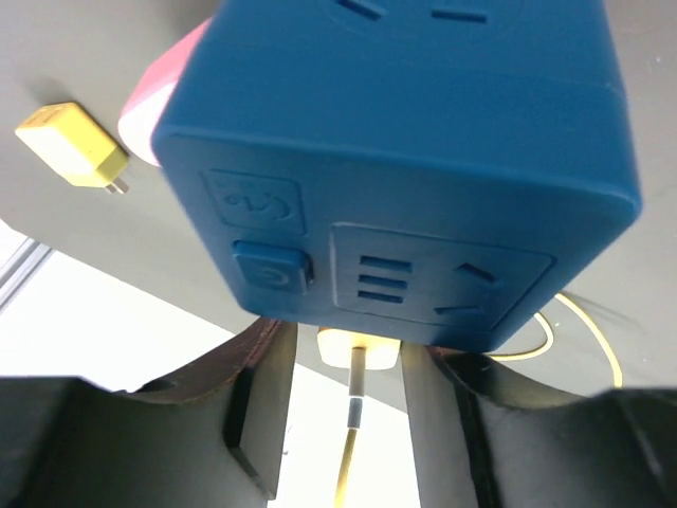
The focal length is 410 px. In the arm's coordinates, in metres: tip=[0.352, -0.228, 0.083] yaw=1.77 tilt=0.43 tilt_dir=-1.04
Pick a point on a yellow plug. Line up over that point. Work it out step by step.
Yellow plug: pixel (61, 134)
Where the gripper would land: (346, 307)
Gap right in the picture ≈ -0.192 m
Gap up in the picture ≈ -0.017 m, ignoring height (the point only appears above the landing spot because of the viewpoint)
Picture right, in the arm's axes = (cos(yaw), sin(yaw)) = (cos(1.77), sin(1.77)) = (-0.198, 0.980)
Picture up, in the arm's axes = (-sin(yaw), cos(yaw)) = (-0.980, -0.198)
Move = gap right × picture right + gap up × picture up = -0.192 × (-0.198, 0.980) + (-0.017) × (-0.980, -0.198) = (0.055, -0.185) m
Target = tip + move = (0.352, -0.228) + (0.055, -0.185) = (0.407, -0.413) m
Length of the move = √(0.055² + (-0.185)²) = 0.193 m
Lined up to begin with (within 0.02 m)? 0.193 ≥ 0.02, so no
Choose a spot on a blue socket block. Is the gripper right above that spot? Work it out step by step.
Blue socket block: pixel (391, 168)
Where the gripper would land: (346, 307)
Gap right in the picture ≈ 0.018 m
Gap up in the picture ≈ 0.101 m
Picture right, in the arm's axes = (cos(yaw), sin(yaw)) = (cos(1.77), sin(1.77)) = (-0.198, 0.980)
Picture up, in the arm's axes = (-sin(yaw), cos(yaw)) = (-0.980, -0.198)
Move = gap right × picture right + gap up × picture up = 0.018 × (-0.198, 0.980) + 0.101 × (-0.980, -0.198) = (-0.103, -0.002) m
Target = tip + move = (0.352, -0.228) + (-0.103, -0.002) = (0.249, -0.230) m
Length of the move = √((-0.103)² + (-0.002)²) = 0.103 m
Lined up (within 0.02 m)? 0.103 ≥ 0.02, so no
